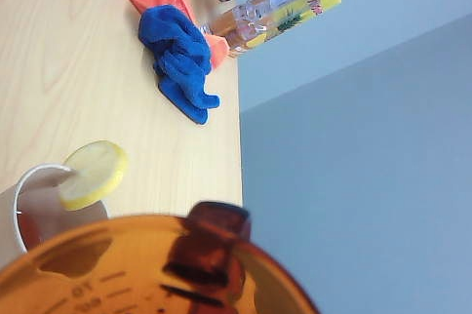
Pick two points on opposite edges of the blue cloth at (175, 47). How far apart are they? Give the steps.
Actual span ≈ 17.3 cm
Edge pixels: (159, 6), (205, 121)
Span in pixels = √((205 - 159)² + (121 - 6)²) = 124 px
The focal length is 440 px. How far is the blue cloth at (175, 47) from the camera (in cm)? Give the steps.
Depth = focal length · actual span / span in pixels = 440 · 17.3 / 124 = 61.4 cm
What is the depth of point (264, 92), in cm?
248.8
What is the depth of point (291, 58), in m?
2.29
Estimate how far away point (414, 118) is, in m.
1.95
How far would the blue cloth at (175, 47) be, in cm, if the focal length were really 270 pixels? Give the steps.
Depth = focal length · actual span / span in pixels = 270 · 17.3 / 124 = 37.7 cm
